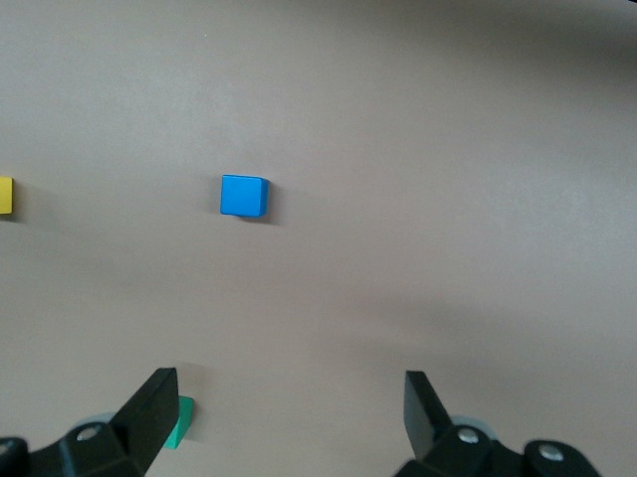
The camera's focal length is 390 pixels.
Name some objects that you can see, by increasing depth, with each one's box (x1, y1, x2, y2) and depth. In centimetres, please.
- blue cube: [220, 175, 269, 218]; 47.3 cm
- yellow cube: [0, 177, 13, 215]; 51.7 cm

